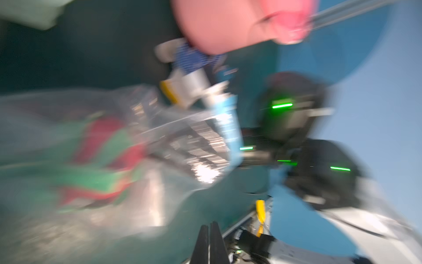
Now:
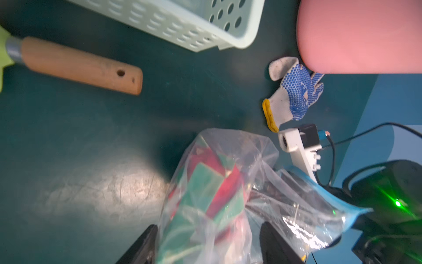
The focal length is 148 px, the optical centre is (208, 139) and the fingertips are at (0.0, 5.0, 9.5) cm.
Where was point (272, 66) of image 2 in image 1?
[160, 49]
